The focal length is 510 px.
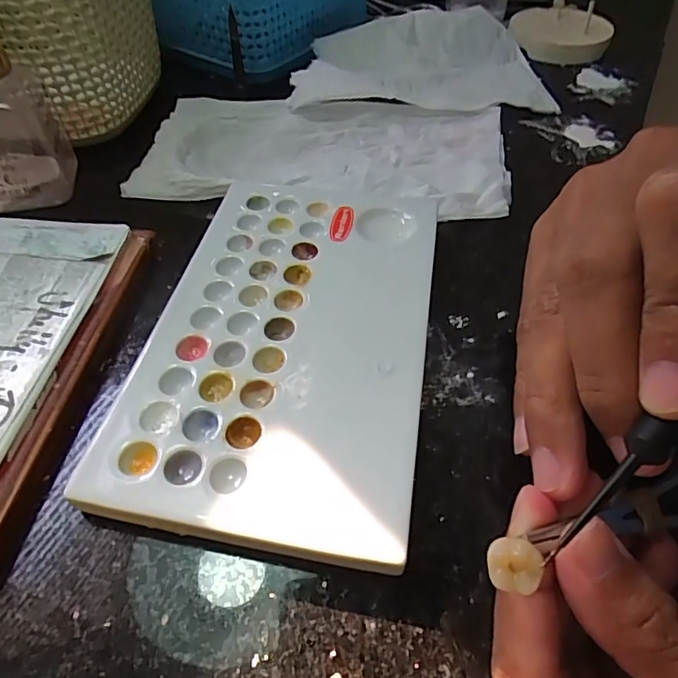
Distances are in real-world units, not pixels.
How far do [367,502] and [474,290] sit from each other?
0.341ft

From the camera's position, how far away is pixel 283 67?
12.59 inches

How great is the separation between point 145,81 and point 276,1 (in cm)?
8.9

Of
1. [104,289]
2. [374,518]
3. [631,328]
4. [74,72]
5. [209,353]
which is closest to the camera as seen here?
[631,328]

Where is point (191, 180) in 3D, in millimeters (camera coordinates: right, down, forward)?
(-68, -73, 234)

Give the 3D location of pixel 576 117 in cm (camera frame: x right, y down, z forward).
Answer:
(13.5, -12.6, 28.8)

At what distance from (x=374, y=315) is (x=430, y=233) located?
4.9 cm

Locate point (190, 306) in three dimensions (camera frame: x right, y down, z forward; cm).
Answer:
(-5.3, -1.2, 18.2)

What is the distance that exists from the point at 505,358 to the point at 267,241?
10.3 cm

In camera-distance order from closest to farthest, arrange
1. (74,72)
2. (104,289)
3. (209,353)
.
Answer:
(209,353) < (104,289) < (74,72)

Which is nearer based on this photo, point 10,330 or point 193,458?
point 193,458

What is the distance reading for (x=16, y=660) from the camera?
12.2cm

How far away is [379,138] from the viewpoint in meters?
0.273

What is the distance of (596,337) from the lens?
115mm

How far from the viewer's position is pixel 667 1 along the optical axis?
18.94 inches

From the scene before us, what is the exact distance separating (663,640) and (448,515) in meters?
0.055

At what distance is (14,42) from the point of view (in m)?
0.220

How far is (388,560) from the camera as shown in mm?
126

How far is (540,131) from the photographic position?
0.283 meters

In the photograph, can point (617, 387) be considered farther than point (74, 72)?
No

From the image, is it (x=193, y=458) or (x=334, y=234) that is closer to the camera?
(x=193, y=458)

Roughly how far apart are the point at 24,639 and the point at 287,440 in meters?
0.080

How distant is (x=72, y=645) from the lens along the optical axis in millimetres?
124
